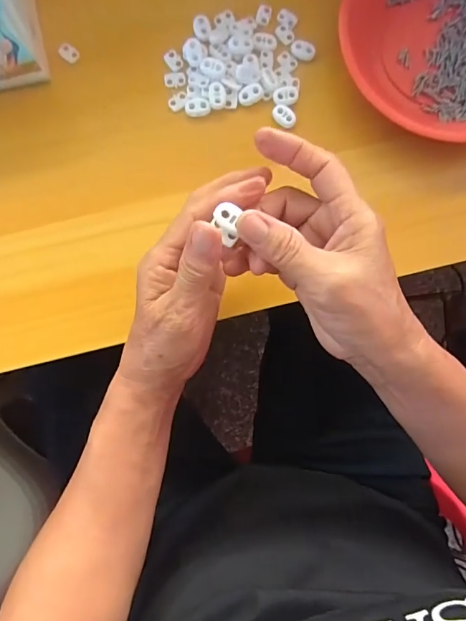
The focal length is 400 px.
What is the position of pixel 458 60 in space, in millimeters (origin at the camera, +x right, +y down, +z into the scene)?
(204, -226, 364)

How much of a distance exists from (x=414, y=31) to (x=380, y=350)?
0.317 m

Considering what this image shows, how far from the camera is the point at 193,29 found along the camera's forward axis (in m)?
0.360

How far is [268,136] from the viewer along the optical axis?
23.8 cm

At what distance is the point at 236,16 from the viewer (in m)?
0.365

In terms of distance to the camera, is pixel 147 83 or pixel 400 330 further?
pixel 147 83

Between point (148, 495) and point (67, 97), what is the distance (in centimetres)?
34.0

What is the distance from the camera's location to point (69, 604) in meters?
0.260

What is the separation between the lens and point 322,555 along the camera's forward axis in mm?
298

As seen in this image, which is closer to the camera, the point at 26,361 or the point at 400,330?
the point at 400,330

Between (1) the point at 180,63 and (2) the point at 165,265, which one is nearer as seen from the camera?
(2) the point at 165,265

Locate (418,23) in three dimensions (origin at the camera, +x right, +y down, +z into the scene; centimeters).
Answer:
(16.9, -26.2, 36.8)

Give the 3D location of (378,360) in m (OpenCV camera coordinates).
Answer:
(0.087, 0.030, 0.239)

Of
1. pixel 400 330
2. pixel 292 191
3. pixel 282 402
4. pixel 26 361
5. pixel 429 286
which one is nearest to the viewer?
pixel 400 330

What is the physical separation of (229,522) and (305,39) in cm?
44.2

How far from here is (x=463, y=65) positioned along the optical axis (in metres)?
0.363

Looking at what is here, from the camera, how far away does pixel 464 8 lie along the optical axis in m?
0.367

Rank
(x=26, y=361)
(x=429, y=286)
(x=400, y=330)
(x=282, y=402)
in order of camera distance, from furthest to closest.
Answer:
1. (x=429, y=286)
2. (x=282, y=402)
3. (x=26, y=361)
4. (x=400, y=330)

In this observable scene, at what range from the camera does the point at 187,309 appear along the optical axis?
245 millimetres

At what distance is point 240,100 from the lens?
0.356 meters

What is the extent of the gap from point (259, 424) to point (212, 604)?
0.856ft

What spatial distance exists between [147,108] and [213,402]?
2.008ft

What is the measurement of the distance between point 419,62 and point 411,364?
0.293 metres
